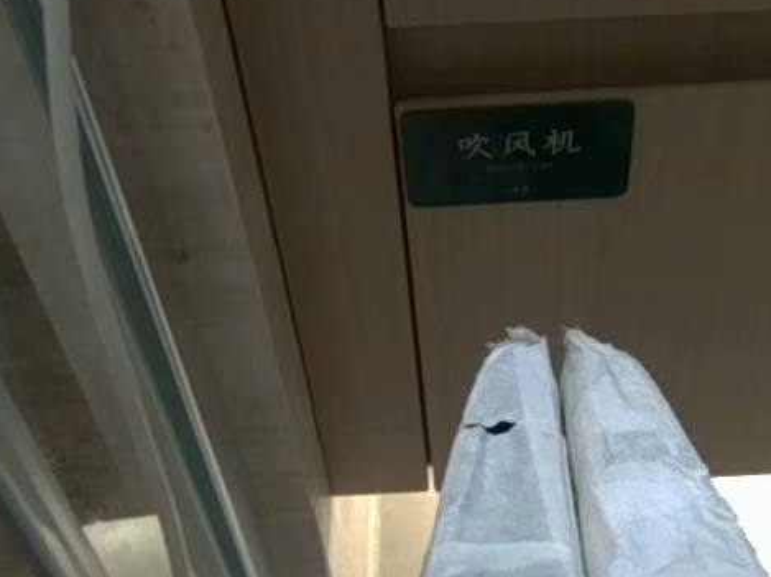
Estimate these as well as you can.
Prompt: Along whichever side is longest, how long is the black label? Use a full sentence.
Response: Judging from the image, the black label is about 100 mm long.

